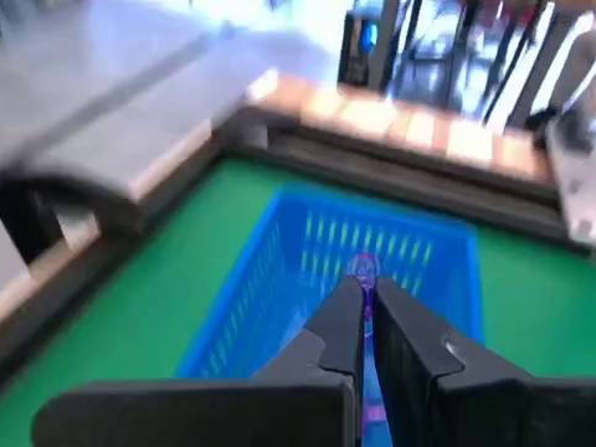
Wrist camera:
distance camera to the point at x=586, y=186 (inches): 13.2
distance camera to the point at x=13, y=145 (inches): 68.5
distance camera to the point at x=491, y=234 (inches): 12.4
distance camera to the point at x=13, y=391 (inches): 8.0
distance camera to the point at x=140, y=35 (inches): 110.0
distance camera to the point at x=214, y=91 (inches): 88.6
